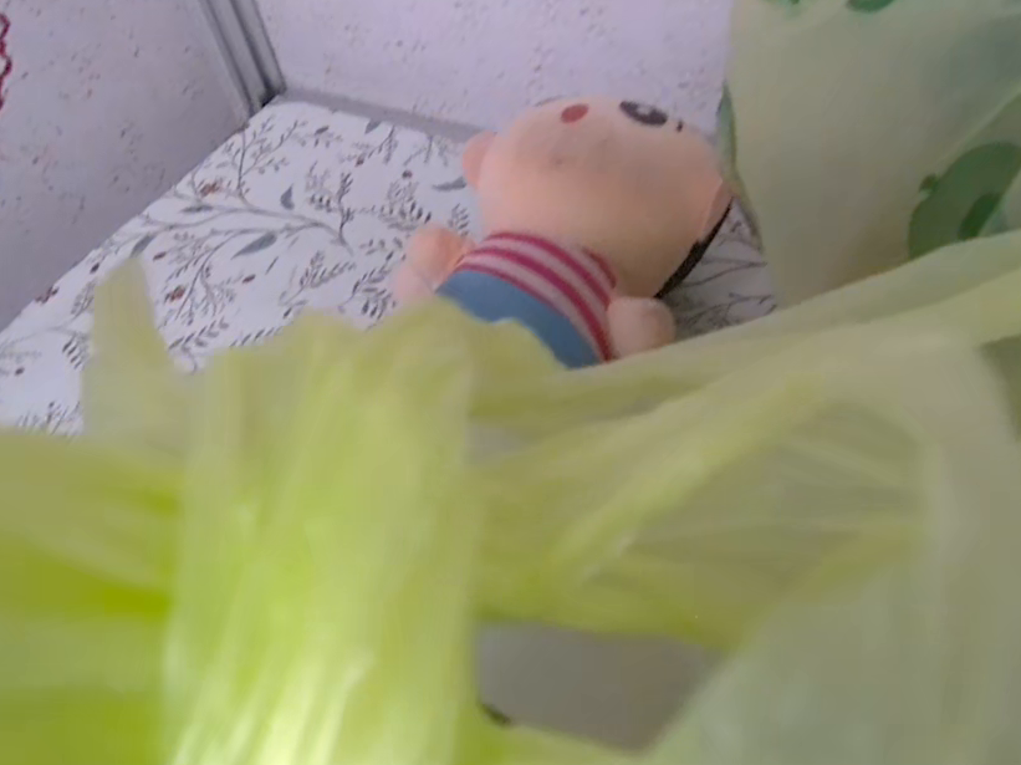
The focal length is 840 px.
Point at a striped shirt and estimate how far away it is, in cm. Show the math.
Position in the image: (542, 265)
Opposite edges: (479, 244), (607, 313)
Span in pixels = sqrt((607 - 479)^2 + (313 - 244)^2) = 145 px
Physical span ≈ 6.2 cm
Depth = focal length * physical span / span in pixels = 840 * 6.2 / 145 = 35.9 cm
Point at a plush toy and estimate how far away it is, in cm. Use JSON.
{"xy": [601, 187], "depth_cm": 36.4}
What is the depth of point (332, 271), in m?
0.520
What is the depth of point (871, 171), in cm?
19.2
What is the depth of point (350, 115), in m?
0.646
